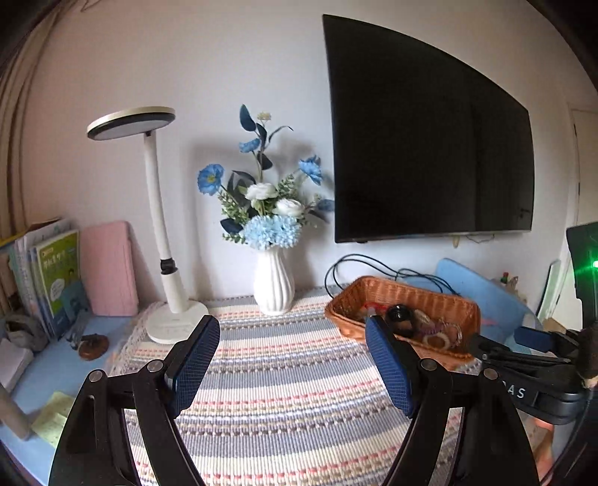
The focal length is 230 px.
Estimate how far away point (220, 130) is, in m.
0.458
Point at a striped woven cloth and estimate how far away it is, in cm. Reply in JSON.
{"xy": [291, 404], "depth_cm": 28.8}
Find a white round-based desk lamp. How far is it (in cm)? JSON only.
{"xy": [171, 323], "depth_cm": 45.0}
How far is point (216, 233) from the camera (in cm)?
53.8
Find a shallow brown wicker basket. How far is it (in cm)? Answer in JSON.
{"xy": [455, 309], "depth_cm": 39.3}
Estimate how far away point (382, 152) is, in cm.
43.0
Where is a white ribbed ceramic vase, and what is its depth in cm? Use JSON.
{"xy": [273, 280], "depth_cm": 47.6}
